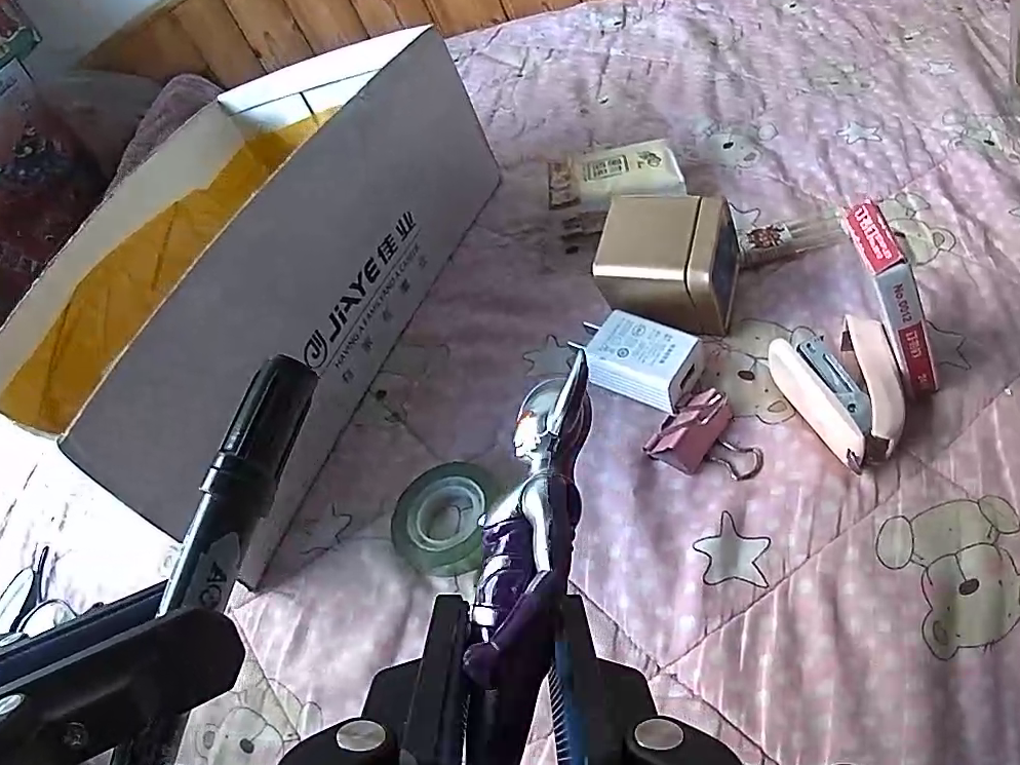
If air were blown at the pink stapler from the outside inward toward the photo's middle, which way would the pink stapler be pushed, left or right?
Left.
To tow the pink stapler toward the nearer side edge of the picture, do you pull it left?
No.
